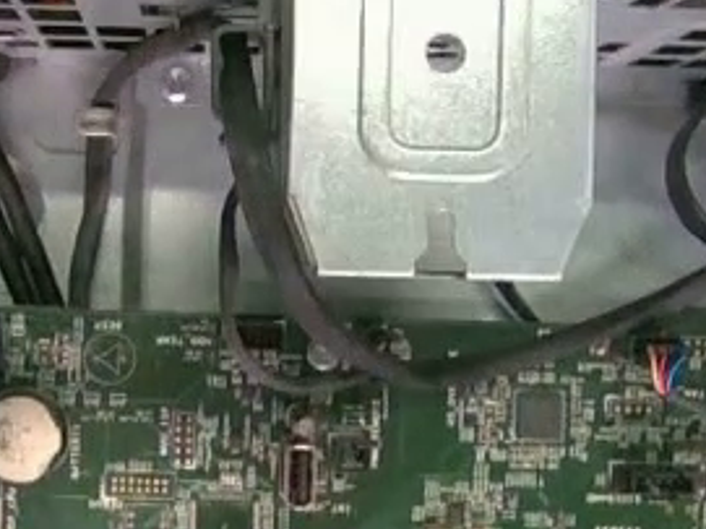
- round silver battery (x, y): (14, 428)
